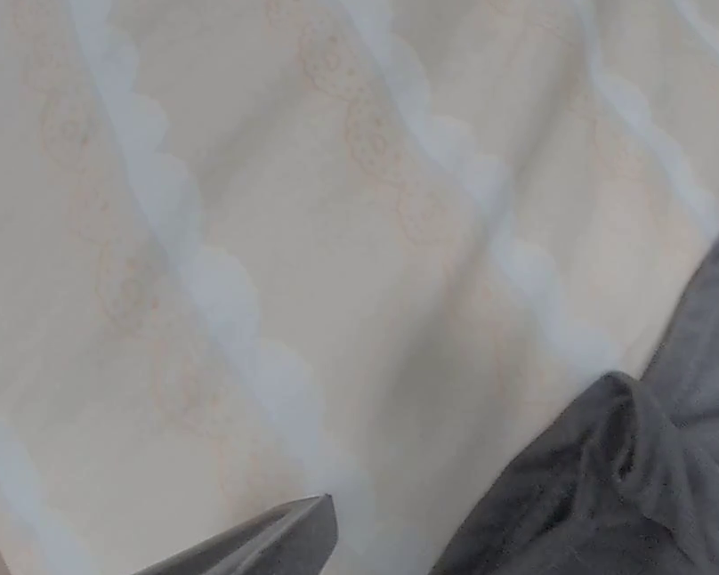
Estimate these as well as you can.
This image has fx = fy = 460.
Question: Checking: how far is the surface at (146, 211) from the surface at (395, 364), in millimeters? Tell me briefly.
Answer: distance from the surface at (146, 211) to the surface at (395, 364) is roughly 79 mm

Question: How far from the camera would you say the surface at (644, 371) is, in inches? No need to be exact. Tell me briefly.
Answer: The depth of the surface at (644, 371) is 5 in.

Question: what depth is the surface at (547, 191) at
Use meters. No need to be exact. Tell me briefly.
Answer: The depth of the surface at (547, 191) is 0.13 m.

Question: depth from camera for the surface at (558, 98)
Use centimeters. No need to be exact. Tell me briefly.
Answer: The camera sees the surface at (558, 98) at a depth of 14 cm.

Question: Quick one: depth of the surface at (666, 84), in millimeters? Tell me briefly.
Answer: The surface at (666, 84) has a depth from the camera of 146 mm.

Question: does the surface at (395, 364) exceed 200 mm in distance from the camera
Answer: nope

